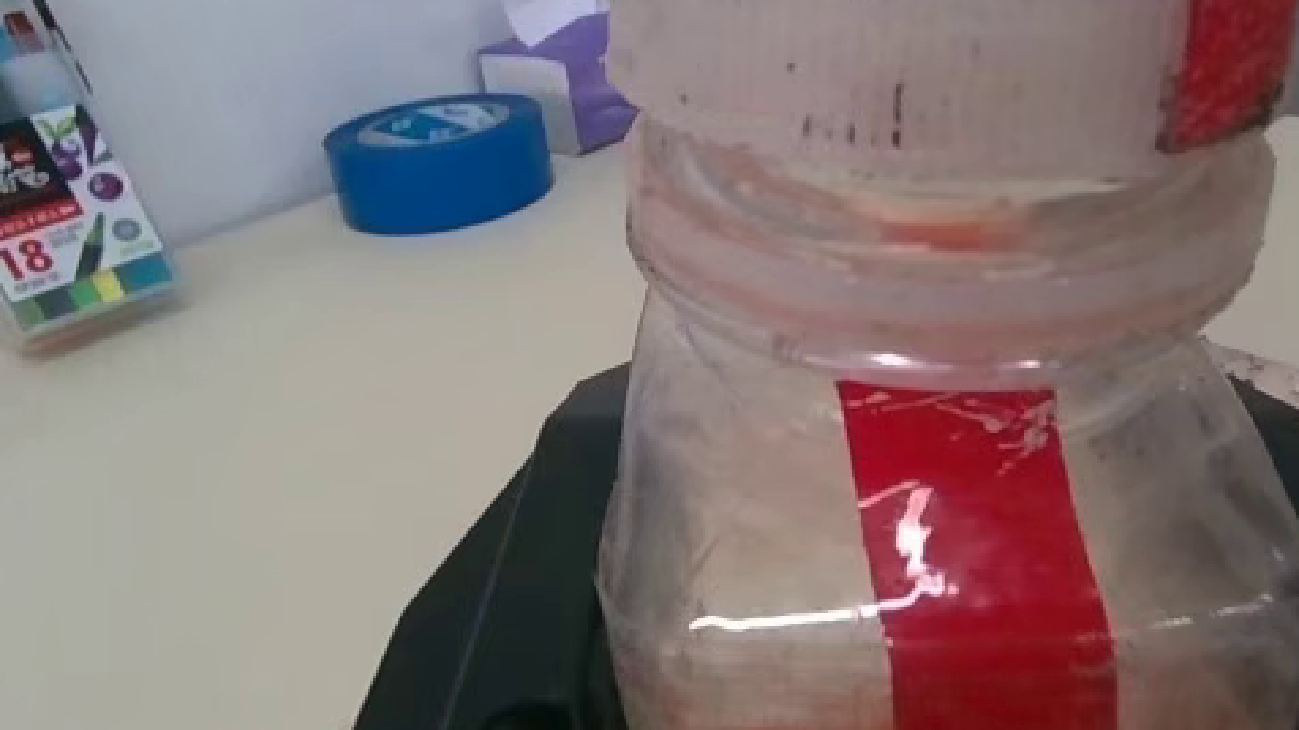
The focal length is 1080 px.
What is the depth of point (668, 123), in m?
0.061
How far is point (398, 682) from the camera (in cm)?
6.1
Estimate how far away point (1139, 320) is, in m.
0.061
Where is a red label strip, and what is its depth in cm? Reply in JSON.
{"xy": [989, 600], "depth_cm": 5.7}
